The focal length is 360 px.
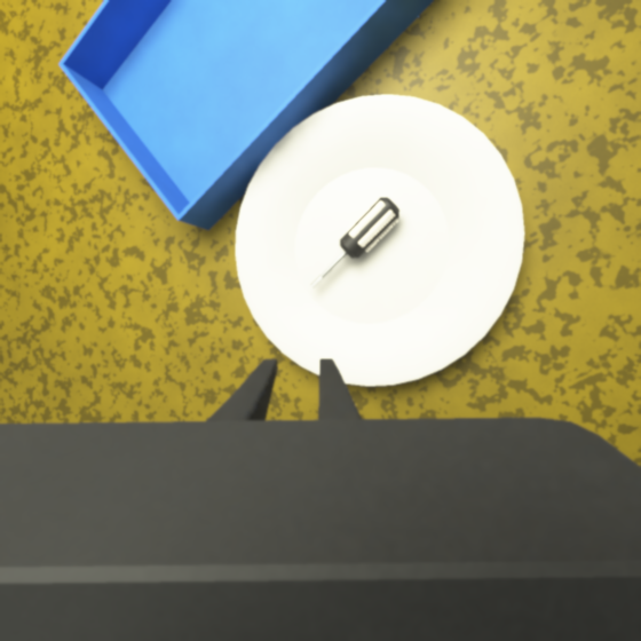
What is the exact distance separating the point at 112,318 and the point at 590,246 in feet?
1.159

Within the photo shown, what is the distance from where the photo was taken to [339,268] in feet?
0.827

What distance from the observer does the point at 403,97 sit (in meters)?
0.222

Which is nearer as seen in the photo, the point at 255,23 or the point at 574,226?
the point at 574,226

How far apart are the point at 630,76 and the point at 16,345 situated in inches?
19.94

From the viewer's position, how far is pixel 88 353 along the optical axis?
31.9 centimetres

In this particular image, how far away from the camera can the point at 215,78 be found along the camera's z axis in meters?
0.269

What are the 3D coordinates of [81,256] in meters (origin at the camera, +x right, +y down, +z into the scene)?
(-0.207, -0.055, 0.314)

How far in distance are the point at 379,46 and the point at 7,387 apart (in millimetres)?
429

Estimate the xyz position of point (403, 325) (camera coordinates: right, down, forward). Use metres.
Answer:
(0.055, 0.003, 0.240)

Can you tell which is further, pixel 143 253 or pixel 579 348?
pixel 143 253

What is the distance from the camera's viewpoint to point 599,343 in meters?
0.218

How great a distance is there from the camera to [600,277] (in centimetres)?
21.6

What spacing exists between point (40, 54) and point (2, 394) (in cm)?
30.9

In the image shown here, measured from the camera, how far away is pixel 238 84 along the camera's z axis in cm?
26.4

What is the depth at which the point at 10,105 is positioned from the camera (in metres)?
0.325
